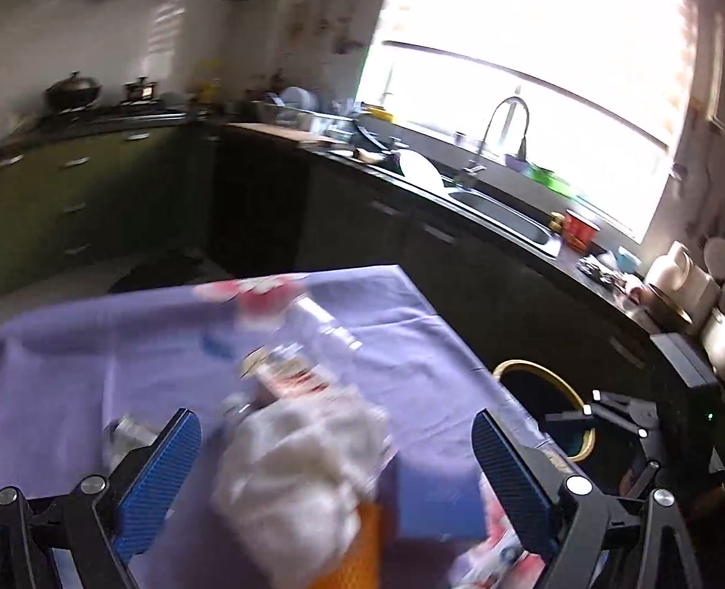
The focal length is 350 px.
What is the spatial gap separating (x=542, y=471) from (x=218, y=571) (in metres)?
0.235

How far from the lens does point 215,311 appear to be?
0.401 meters

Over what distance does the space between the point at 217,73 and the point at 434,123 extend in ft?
4.917

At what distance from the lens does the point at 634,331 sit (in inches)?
26.33

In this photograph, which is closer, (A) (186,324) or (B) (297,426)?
(B) (297,426)

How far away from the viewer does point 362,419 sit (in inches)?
9.93

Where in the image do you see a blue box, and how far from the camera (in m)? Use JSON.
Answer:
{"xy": [440, 500], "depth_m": 0.226}

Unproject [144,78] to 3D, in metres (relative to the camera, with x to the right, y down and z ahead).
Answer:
(-1.113, -1.182, 1.309)

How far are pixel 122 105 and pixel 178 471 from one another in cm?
202.7

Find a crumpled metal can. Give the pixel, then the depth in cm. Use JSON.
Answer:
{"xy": [130, 430], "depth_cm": 21.6}

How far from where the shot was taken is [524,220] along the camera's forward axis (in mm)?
1127

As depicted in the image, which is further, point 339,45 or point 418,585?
point 339,45

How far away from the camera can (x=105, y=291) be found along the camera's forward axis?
134.0cm

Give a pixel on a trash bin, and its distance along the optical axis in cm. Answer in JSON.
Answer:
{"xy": [547, 401], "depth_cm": 59.1}

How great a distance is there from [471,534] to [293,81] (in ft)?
6.773

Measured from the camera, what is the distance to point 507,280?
33.54 inches

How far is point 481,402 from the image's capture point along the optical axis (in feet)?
1.349

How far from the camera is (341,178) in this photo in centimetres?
106.7

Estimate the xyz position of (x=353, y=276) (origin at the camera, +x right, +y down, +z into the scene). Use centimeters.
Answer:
(-1.4, -2.8, 54.3)

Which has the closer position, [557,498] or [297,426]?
[557,498]
